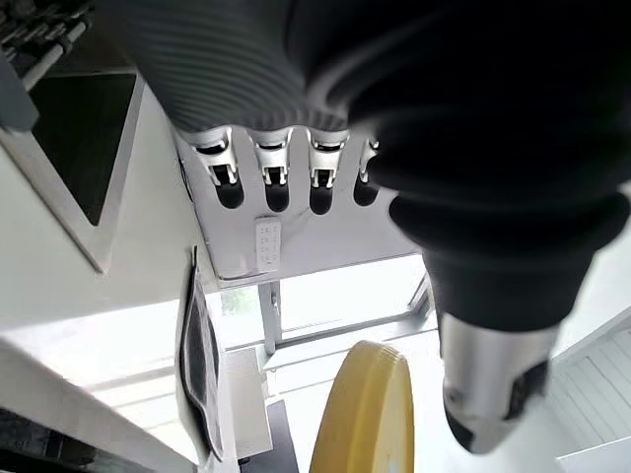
* **the spot at pixel (97, 310) distance from lens:** 0.171 metres
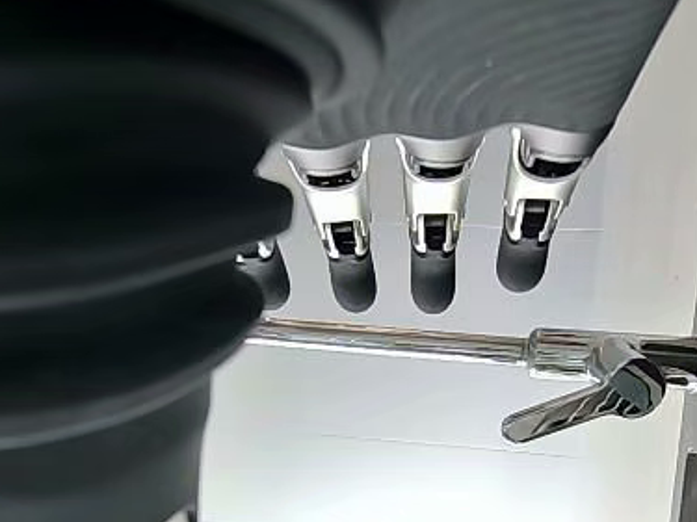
* **the spot at pixel (236, 43) distance from lens:** 0.066 metres
